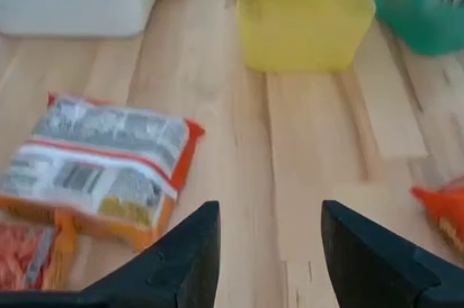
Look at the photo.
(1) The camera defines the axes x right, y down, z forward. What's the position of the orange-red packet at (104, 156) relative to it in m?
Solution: (-0.101, 0.004, 0.270)
